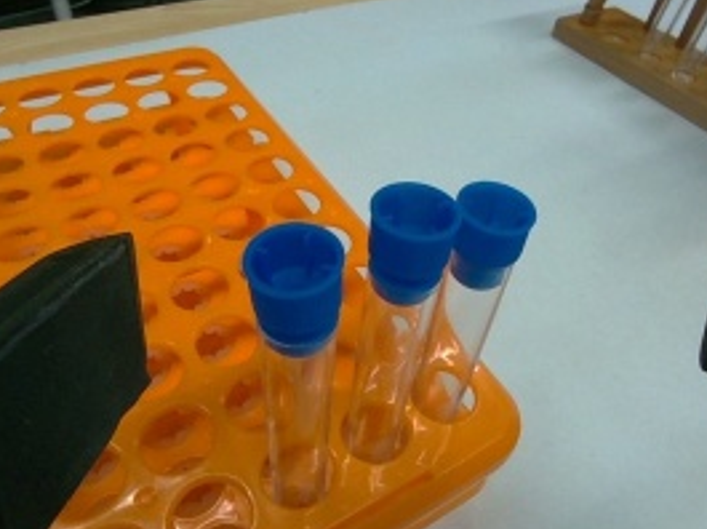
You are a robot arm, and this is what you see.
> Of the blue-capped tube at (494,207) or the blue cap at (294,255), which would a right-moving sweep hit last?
the blue-capped tube
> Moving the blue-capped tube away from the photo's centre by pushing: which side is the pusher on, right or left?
left
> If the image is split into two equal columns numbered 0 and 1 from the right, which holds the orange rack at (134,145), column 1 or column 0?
column 1
